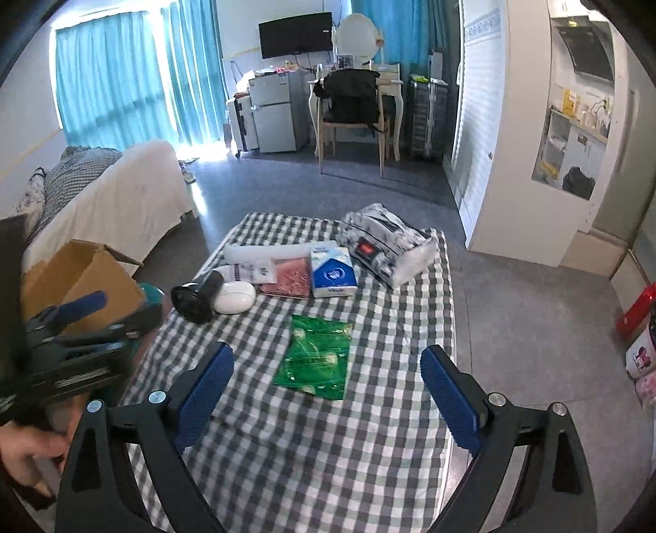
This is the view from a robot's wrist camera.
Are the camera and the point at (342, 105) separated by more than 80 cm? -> Yes.
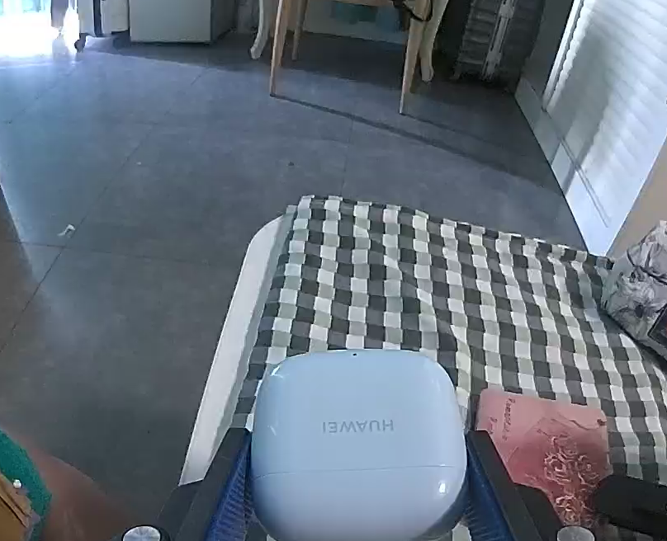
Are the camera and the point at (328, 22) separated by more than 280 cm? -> No.
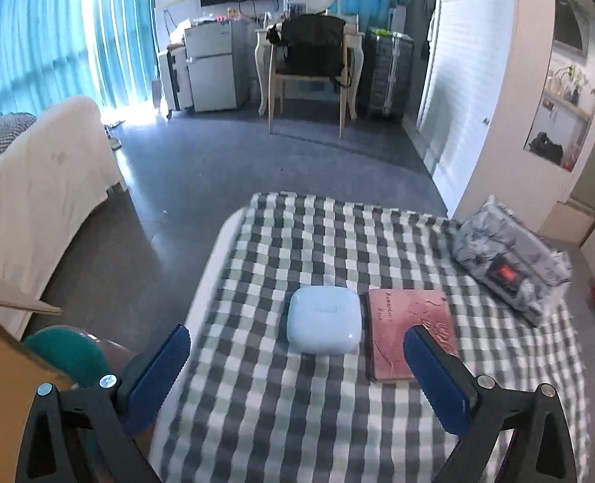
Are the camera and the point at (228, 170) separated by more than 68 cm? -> Yes.
